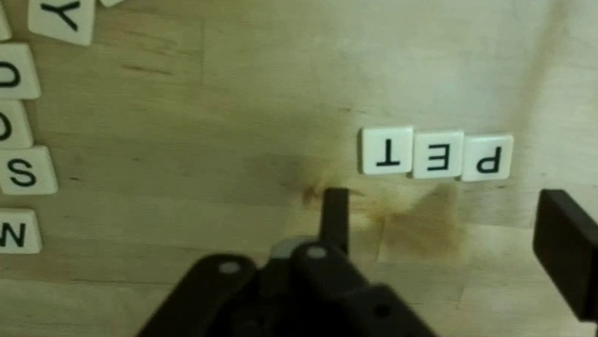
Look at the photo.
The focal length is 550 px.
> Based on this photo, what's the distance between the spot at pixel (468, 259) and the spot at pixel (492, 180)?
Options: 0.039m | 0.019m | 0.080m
0.039m
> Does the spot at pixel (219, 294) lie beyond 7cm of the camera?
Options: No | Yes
Yes
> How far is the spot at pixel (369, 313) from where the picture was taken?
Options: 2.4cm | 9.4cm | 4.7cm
9.4cm
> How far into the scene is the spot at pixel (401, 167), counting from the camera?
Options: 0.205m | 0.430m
0.205m
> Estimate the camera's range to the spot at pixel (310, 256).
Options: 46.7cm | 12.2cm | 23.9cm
12.2cm
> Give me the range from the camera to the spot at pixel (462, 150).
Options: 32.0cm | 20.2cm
20.2cm
